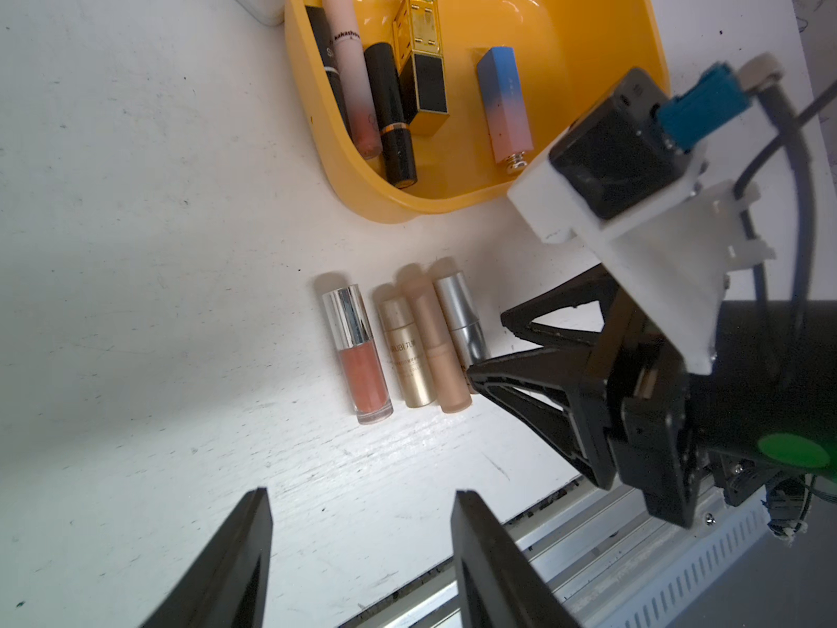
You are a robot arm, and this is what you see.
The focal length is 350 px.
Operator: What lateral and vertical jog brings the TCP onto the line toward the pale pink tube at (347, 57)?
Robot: Left 16mm and up 118mm.
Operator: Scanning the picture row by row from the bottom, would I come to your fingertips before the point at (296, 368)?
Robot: Yes.
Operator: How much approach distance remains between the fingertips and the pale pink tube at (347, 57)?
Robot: 186mm.
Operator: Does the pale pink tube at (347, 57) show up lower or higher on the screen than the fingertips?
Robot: Higher.
